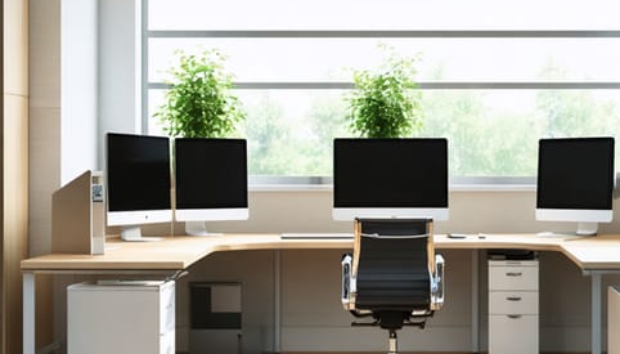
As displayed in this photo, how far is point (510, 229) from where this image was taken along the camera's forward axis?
20.6 ft

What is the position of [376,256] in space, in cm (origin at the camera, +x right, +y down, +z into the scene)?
(34, 40, 525)

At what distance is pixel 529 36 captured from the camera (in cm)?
640

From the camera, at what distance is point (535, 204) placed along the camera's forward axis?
6232 millimetres

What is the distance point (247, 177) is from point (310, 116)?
0.58 meters

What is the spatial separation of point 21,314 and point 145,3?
2.14 meters

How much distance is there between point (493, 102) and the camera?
643cm

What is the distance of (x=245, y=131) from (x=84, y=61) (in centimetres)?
106

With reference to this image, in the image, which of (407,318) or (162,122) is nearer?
(407,318)

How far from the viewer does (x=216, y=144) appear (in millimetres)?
6082

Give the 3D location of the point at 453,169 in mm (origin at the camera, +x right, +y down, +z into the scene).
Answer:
(902, -48, 6459)

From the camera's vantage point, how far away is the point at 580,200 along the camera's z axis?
5.80 m

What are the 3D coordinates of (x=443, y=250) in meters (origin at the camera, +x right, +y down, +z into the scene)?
(0.80, 0.44, 6.20)

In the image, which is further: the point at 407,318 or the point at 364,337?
the point at 364,337

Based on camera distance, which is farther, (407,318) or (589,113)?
(589,113)

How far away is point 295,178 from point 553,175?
1.64 metres

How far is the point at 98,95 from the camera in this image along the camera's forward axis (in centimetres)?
649

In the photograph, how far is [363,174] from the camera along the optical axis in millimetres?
6021

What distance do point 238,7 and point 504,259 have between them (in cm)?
231

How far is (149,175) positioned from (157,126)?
0.91 meters

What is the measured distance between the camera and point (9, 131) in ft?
18.1
